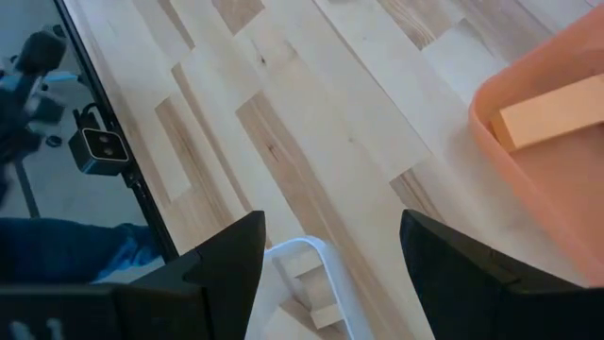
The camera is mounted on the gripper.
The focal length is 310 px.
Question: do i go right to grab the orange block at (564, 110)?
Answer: yes

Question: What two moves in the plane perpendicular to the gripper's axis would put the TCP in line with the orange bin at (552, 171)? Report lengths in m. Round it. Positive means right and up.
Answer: 0.17, -0.02

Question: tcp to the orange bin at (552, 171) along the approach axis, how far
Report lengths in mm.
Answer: 118

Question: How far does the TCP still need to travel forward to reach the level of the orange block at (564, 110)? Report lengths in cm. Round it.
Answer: 12

